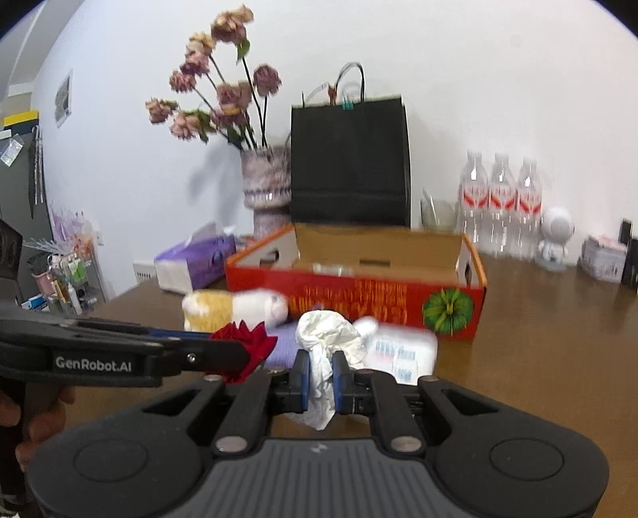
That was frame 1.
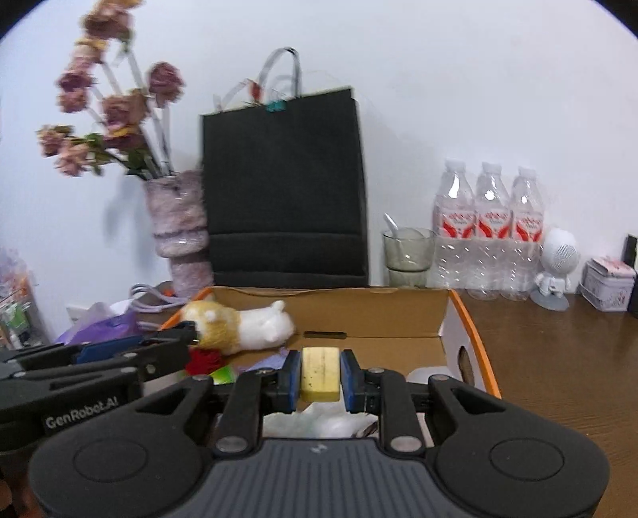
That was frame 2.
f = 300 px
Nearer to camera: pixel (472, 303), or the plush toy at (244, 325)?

the plush toy at (244, 325)

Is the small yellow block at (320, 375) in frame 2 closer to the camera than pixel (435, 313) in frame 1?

yes

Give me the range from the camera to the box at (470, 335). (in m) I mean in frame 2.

roughly 0.253 m

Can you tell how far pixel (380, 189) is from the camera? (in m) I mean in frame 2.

roughly 0.470 m

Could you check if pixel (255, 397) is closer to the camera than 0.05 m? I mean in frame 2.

no

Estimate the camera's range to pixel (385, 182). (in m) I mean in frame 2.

roughly 0.464 m

